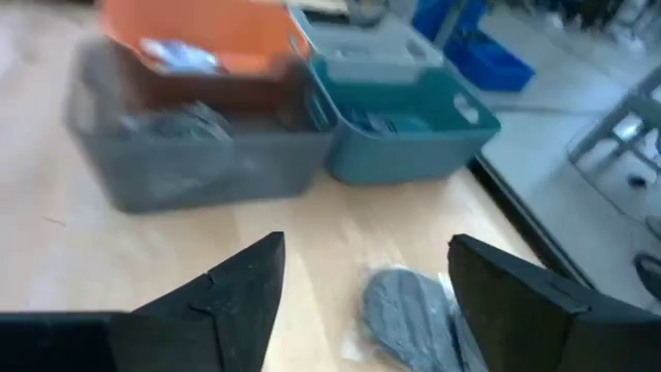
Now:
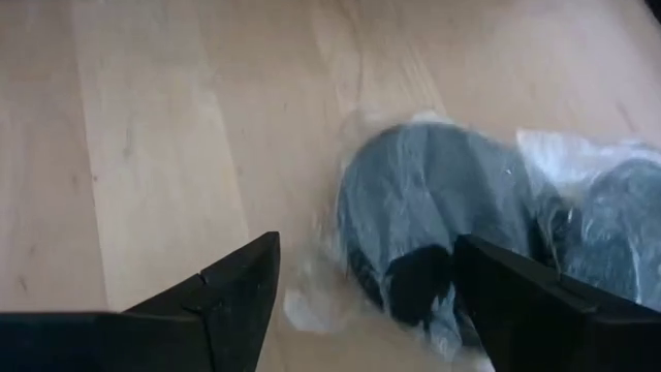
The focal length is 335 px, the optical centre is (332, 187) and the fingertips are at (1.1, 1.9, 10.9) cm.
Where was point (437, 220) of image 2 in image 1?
[408, 312]
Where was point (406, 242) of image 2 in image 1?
[396, 322]
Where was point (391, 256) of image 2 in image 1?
[389, 331]
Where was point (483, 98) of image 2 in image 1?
[423, 257]
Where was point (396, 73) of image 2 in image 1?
[381, 245]
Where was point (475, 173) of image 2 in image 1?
[421, 291]
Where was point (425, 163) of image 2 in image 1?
[398, 286]
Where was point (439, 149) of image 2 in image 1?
[404, 280]
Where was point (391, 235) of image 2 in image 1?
[387, 317]
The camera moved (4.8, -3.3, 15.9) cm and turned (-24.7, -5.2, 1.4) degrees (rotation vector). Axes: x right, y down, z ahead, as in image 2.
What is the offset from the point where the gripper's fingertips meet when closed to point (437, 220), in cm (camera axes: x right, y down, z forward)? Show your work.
In image 1: (408, 312)
Lens distortion: small
Without the rotation = (408, 312) rotated by (24.7, 5.2, -1.4) degrees = (437, 161)
Shift in y = 161 - 220 = -59 px
Pixels from centre = 161 - 187 = -26 px
Depth = (focal length × move down - pixels from centre × move ahead) / shift = (335 × (-3.3) - (-26) × 15.9) / (-59) = (-1105.5 - (-413.4)) / (-59) = -692.1 / (-59) = 11.7 cm
Right of the camera = (x - centre x) × depth / focal length = (437 - 332) × 11.7 / 335 = 3.7 cm
Down from the camera = (y - centre y) × depth / focal length = (220 - 187) × 11.7 / 335 = 1.2 cm
Offset = (right, down, depth) - fingertips = (3.7, 1.2, 11.7) - (1.1, 1.9, 10.9) = (2.6, -0.7, 0.8) cm
Is that point where the fingertips would close? maybe
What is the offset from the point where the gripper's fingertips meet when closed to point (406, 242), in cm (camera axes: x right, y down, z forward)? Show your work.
In image 1: (396, 322)
Lens distortion: small
Without the rotation = (396, 322) rotated by (24.7, 5.2, -1.4) degrees = (424, 170)
Shift in y = 170 - 242 = -72 px
Pixels from centre = 170 - 187 = -17 px
Depth = (focal length × move down - pixels from centre × move ahead) / shift = (335 × (-3.3) - (-17) × 15.9) / (-72) = (-1105.5 - (-270.3)) / (-72) = -835.2 / (-72) = 11.6 cm
Right of the camera = (x - centre x) × depth / focal length = (406 - 332) × 11.6 / 335 = 2.6 cm
Down from the camera = (y - centre y) × depth / focal length = (242 - 187) × 11.6 / 335 = 1.9 cm
Offset = (right, down, depth) - fingertips = (2.6, 1.9, 11.6) - (1.1, 1.9, 10.9) = (1.5, 0.0, 0.7) cm
Is that point where the fingertips would close? maybe
